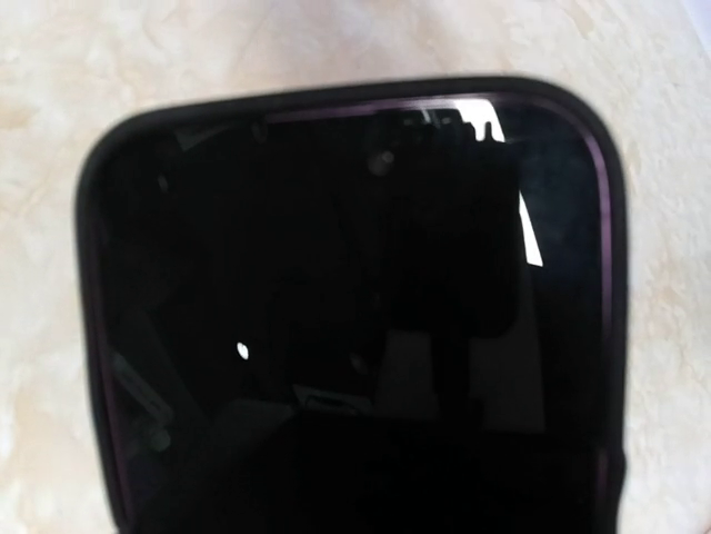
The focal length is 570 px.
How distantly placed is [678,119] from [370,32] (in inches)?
10.80

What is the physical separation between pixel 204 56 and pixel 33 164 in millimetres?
88

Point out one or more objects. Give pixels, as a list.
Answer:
- dark phone (356, 323)

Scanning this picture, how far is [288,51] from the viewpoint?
0.257 m

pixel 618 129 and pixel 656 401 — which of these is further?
pixel 618 129

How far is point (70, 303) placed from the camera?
189 mm

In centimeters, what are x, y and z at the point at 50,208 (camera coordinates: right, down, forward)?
(-11.0, -2.2, 19.4)

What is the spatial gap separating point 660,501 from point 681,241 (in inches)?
6.87

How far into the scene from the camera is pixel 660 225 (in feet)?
1.149

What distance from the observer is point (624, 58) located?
0.389 metres

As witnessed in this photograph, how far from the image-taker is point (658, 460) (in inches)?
11.59

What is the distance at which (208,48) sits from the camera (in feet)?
0.786

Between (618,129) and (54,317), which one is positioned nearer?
(54,317)

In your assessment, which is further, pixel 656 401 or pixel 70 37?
pixel 656 401

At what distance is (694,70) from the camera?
442mm

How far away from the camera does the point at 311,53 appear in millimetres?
263

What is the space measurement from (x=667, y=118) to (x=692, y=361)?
186 mm

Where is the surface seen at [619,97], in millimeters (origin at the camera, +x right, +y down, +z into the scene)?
(191, -120, 370)
